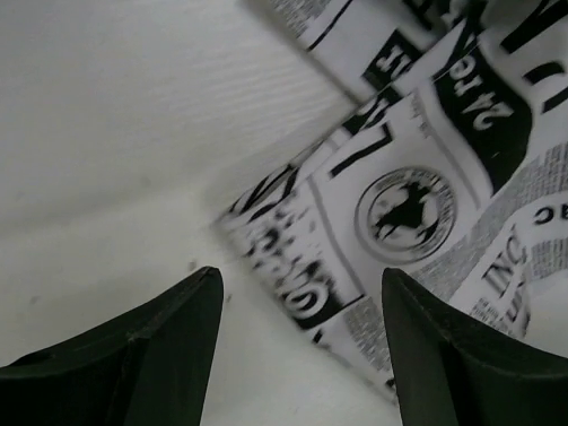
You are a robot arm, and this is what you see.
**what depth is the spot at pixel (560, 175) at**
about 23.5 centimeters

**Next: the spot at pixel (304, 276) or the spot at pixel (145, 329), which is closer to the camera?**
the spot at pixel (145, 329)

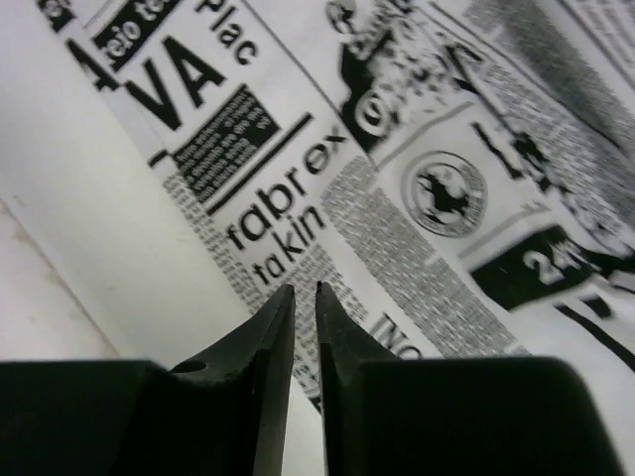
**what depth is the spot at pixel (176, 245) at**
about 26.2 centimeters

